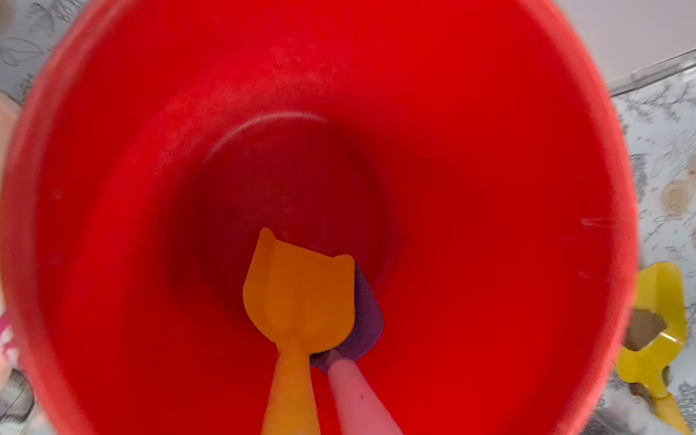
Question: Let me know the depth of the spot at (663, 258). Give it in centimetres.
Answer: The camera is 40.4cm from the spot at (663, 258).

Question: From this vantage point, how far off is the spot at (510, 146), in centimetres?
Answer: Approximately 20.7cm.

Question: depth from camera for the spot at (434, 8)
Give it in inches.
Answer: About 7.2in.

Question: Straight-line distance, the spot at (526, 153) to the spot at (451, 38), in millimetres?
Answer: It's about 57mm.

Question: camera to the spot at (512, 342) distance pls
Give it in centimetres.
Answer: Maybe 20.1cm.

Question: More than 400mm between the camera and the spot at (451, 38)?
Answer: No.

